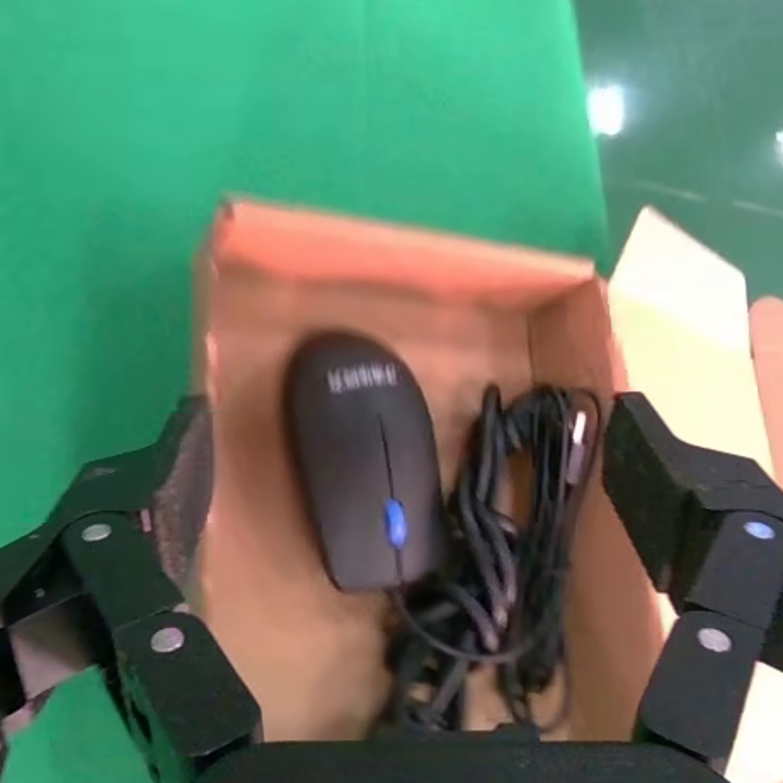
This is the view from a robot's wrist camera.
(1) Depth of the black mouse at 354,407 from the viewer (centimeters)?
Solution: ~28.7 cm.
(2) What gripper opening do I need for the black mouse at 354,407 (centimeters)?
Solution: ~5.6 cm.
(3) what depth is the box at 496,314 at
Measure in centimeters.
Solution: ~36.4 cm.
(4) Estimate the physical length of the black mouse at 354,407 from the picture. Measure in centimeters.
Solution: ~10.4 cm.
